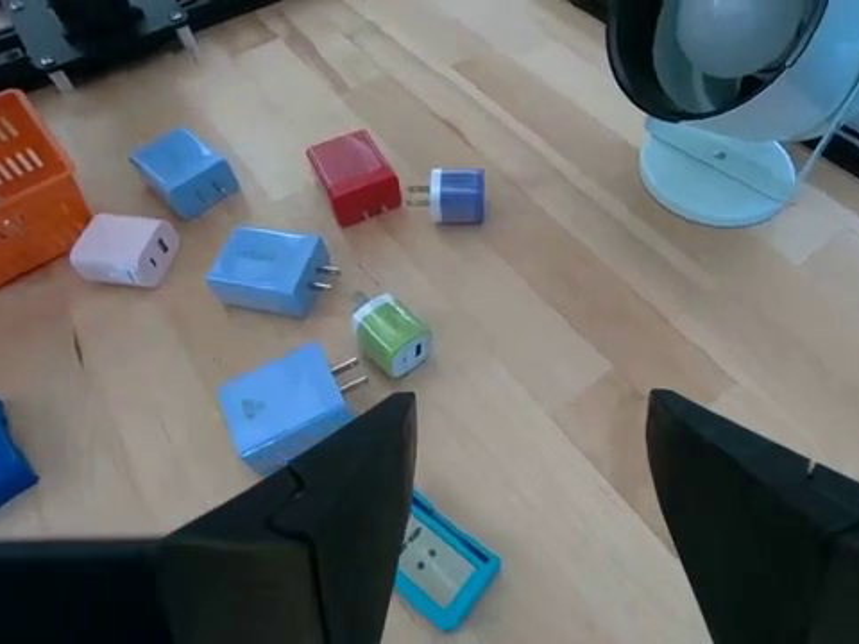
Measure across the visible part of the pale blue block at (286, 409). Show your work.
True size ≈ 5.3 cm
Opposite edges: (231, 435), (335, 387)
Apparent size = √((335 − 231)² + (435 − 387)²) = 115 px
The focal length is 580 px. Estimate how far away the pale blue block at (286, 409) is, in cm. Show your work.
Depth = focal length × true size ÷ apparent size = 580 × 5.3 ÷ 115 = 26.7 cm
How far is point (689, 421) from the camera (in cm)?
9.0
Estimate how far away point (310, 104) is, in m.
0.465
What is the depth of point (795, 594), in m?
0.064
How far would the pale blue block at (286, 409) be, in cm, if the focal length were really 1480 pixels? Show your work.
Depth = focal length × true size ÷ apparent size = 1480 × 5.3 ÷ 115 = 68.2 cm
